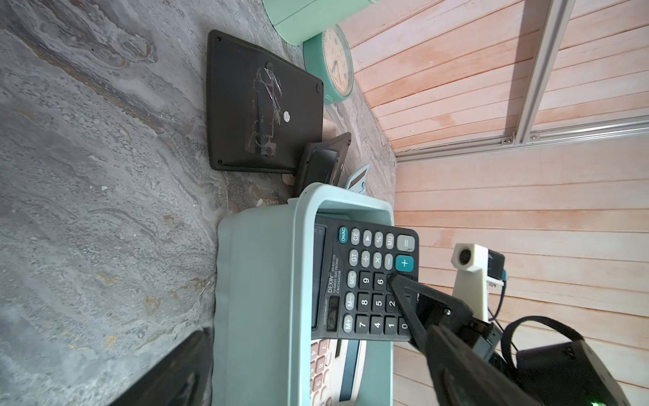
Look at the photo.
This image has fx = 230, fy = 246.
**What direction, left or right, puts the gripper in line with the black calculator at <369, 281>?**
right

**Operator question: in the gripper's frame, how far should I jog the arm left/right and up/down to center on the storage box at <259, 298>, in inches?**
2.0 in left, 2.4 in down

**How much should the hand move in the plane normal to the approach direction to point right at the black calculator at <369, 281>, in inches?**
2.0 in right, 3.0 in down

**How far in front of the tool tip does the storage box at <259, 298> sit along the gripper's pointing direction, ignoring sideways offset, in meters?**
0.076 m

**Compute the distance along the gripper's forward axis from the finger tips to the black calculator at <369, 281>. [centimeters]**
11.0 cm

